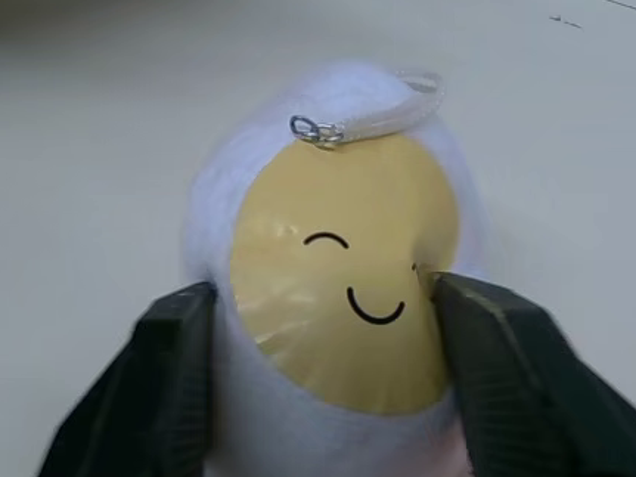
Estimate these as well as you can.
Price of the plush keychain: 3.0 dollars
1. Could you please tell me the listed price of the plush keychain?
3.0 dollars
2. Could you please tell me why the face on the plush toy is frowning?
The face isn't frowning; it's smiling.
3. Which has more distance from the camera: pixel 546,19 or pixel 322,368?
pixel 546,19
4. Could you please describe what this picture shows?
Two dark gripper fingers are on either side of a soft white toy with a yellow smiling face and a small strap, against a pale surface.
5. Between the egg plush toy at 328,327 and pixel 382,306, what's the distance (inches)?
0.4 in
